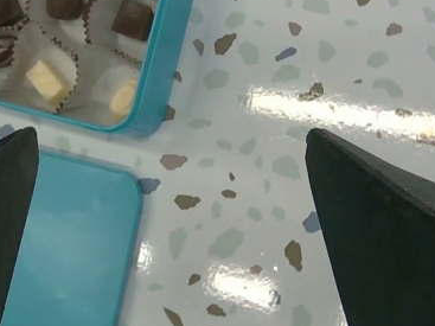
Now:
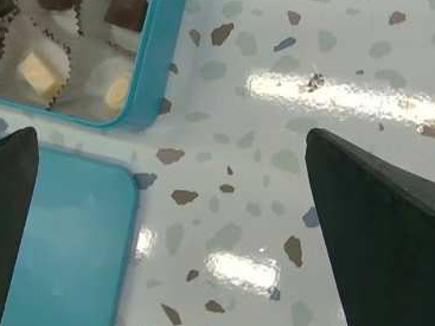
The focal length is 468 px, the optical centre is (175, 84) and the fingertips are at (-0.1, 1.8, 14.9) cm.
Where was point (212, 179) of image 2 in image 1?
[215, 185]
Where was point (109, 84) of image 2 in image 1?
[115, 91]
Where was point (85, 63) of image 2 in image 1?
[92, 70]
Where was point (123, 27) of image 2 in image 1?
[130, 37]
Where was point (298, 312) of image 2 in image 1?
[297, 315]
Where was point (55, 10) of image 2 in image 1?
[63, 19]
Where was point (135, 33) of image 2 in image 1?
[141, 42]
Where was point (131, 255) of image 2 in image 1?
[134, 259]
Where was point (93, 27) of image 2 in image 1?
[100, 36]
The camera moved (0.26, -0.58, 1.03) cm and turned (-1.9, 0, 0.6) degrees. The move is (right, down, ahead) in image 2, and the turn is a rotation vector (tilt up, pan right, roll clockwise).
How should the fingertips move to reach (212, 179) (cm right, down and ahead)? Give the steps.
In image 1: (215, 185)
Lens distortion: small, but the parallax is too slight for a reliable depth
Estimated depth ~ 32.8 cm
Right of the camera = (x - centre x) * depth / focal length = (212 - 175) * 32.8 / 468 = 2.6 cm
Down from the camera = (y - centre y) * depth / focal length = (179 - 84) * 32.8 / 468 = 6.7 cm
From the fingertips = (right, down, depth) - fingertips = (2.6, 6.7, 32.8) - (-0.1, 1.8, 14.9) = (2.7, 4.9, 17.9) cm
Between the fingers? no
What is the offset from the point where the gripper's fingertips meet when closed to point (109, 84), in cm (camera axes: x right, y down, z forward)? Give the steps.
In image 1: (115, 91)
Lens distortion: small
With the camera's turn undone = (115, 91) rotated by (1.9, 0, -0.6) degrees = (115, 76)
Disparity in y = 76 - 84 = -8 px, too small to triangulate
Estimated depth ~ 35.2 cm
Right of the camera = (x - centre x) * depth / focal length = (109 - 175) * 35.2 / 468 = -5.0 cm
Down from the camera = (y - centre y) * depth / focal length = (84 - 84) * 35.2 / 468 = 0.0 cm
From the fingertips = (right, down, depth) - fingertips = (-5.0, 0.0, 35.2) - (-0.1, 1.8, 14.9) = (-4.9, -1.8, 20.3) cm
Between the fingers? no
